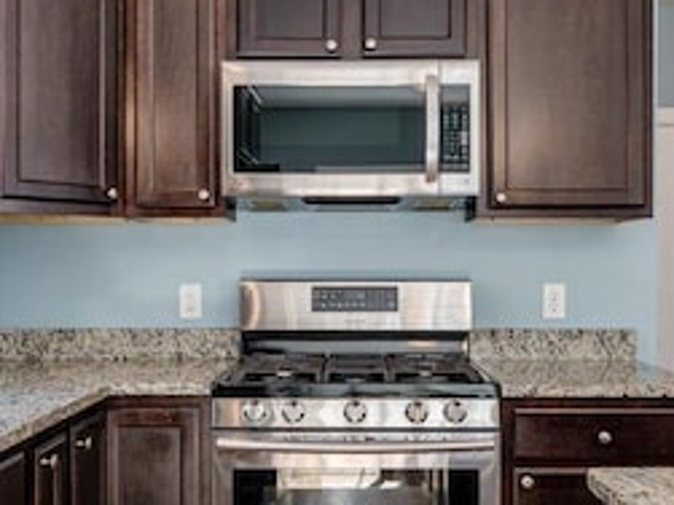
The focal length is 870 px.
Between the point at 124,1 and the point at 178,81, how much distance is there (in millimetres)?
281

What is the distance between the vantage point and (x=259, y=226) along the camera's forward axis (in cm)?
293

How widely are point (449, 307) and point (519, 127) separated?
62 centimetres

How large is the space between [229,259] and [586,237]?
121cm

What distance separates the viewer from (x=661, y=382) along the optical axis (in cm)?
236

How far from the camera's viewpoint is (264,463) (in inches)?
88.9

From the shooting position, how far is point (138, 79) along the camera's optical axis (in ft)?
8.53

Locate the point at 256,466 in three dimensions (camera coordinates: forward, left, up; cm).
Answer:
(226, 21, -56)

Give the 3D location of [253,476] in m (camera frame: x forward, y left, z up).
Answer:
(2.26, 0.22, -0.59)

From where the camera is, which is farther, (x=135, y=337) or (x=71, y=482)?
(x=135, y=337)

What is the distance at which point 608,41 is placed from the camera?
2571 mm

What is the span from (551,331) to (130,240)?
145cm

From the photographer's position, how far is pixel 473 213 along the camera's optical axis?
8.88 ft

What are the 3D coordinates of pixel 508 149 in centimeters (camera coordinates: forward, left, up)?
(258, -51, 30)

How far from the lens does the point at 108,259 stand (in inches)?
116

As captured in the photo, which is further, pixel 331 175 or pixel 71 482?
pixel 331 175

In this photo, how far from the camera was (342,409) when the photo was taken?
7.41 feet

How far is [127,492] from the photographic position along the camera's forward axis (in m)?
2.30

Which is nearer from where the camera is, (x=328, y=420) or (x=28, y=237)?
(x=328, y=420)

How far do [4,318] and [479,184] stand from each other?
1644mm

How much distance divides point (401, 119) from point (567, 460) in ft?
3.50
